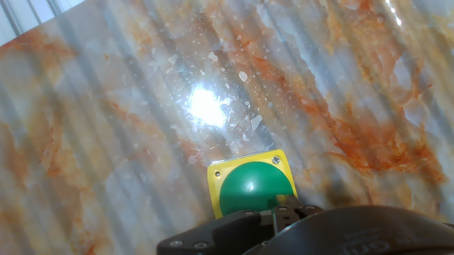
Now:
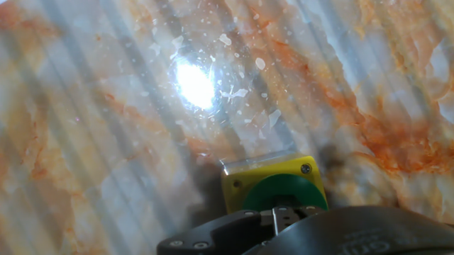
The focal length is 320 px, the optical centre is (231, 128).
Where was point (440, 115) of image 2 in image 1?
[406, 119]
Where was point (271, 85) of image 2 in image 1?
[252, 94]
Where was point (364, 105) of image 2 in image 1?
[335, 110]
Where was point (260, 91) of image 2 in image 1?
[243, 100]
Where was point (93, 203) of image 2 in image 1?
[99, 197]
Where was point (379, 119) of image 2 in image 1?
[349, 123]
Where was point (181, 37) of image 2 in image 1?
[175, 56]
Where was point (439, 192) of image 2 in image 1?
[408, 188]
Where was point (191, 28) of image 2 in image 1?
[184, 48]
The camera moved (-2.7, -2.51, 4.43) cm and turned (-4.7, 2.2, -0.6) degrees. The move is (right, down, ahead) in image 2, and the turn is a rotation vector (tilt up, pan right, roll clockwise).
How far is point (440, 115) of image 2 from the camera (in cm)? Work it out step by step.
In image 1: (406, 119)
Lens distortion: small
With the camera's turn undone = (406, 119) rotated by (4.7, -2.2, 0.6) degrees = (391, 95)
Parallax in x = 391 - 440 = -49 px
Pixels from centre = 391 - 231 = 160 px
Depth = (focal length * move right - pixels from centre * move ahead) / parallax = (320 * (-2.7) - 160 * 4.43) / (-49) = (-864 - 708.8) / (-49) = -1572.8 / (-49) = 32.1 cm
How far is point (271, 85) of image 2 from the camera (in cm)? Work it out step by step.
In image 1: (252, 94)
Lens distortion: small
With the camera's turn undone = (252, 94) rotated by (4.7, -2.2, 0.6) degrees = (240, 67)
Parallax in x = 240 - 271 = -31 px
Pixels from centre = 240 - 231 = 9 px
Depth = (focal length * move right - pixels from centre * move ahead) / parallax = (320 * (-2.7) - 9 * 4.43) / (-31) = (-864 - 39.87) / (-31) = -903.87 / (-31) = 29.2 cm
